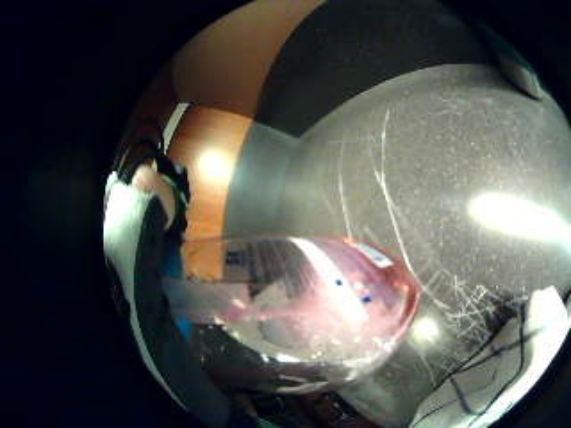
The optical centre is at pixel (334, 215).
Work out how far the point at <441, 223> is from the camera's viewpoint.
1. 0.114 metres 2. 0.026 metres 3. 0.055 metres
1. 0.114 metres
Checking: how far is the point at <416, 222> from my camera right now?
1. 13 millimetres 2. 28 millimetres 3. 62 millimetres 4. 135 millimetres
4. 135 millimetres
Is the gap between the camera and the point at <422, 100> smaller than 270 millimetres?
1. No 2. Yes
2. Yes
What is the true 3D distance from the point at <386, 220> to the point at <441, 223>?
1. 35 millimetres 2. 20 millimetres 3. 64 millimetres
3. 64 millimetres
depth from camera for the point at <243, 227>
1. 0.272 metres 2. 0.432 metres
2. 0.432 metres
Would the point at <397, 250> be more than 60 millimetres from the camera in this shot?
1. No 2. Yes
2. Yes
